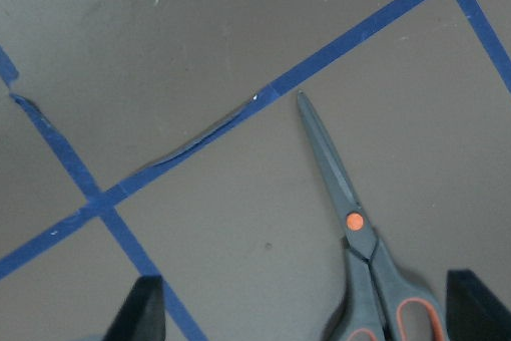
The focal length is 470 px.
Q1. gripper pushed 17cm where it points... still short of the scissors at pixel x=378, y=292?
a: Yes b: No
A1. b

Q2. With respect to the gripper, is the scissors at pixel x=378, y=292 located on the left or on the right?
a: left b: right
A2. b

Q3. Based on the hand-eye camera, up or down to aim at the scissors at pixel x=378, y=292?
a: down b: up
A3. a

